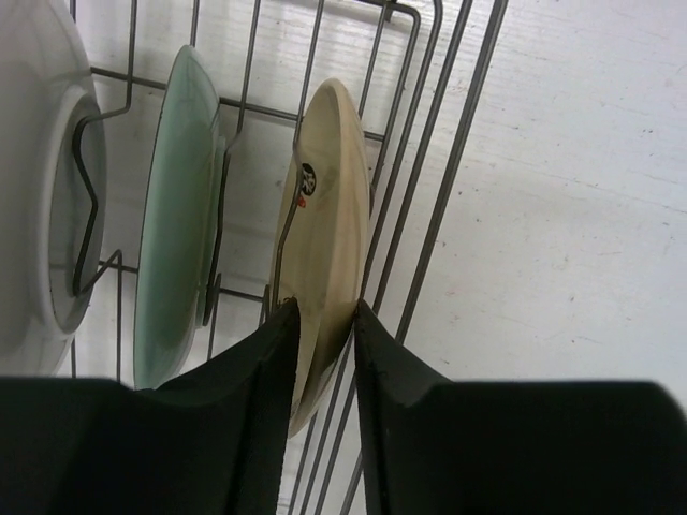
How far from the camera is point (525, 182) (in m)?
0.244

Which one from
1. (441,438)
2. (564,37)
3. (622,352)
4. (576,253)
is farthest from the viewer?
(622,352)

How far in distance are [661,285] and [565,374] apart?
0.083 metres

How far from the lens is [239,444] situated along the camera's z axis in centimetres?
6.9

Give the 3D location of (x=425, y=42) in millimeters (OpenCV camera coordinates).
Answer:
(43, -118, 222)

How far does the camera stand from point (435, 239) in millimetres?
260

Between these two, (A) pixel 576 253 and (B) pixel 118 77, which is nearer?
(B) pixel 118 77

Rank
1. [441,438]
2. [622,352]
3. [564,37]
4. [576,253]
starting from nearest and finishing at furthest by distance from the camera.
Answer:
1. [441,438]
2. [564,37]
3. [576,253]
4. [622,352]

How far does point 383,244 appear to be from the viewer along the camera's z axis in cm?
26.3

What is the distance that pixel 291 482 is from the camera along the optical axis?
0.341m

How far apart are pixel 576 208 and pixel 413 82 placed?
0.122m

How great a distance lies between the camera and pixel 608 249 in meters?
0.255

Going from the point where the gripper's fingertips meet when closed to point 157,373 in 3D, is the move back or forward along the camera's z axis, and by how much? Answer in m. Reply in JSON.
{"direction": "forward", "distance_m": 0.024}

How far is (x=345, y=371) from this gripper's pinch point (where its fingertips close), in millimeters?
159

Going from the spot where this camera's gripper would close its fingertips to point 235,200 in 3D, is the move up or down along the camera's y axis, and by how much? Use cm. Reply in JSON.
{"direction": "up", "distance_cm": 5.6}

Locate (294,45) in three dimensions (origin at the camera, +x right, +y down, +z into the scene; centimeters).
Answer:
(-2.7, -11.8, 22.5)

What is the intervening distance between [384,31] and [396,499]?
225mm

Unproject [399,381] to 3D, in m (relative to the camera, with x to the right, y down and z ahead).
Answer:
(0.011, 0.022, 0.079)

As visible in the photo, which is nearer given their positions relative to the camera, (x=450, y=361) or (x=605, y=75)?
(x=605, y=75)

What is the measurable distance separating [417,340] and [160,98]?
21.9 centimetres

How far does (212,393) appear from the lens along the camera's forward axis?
70 mm

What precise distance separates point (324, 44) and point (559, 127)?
0.137 metres

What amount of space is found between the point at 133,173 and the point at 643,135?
0.976 ft

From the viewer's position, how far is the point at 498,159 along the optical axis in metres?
0.240

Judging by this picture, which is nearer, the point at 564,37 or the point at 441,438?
the point at 441,438

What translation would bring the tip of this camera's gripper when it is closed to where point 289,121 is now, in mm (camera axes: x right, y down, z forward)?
(-25, -98, 91)

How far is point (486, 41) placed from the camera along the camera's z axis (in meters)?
0.219
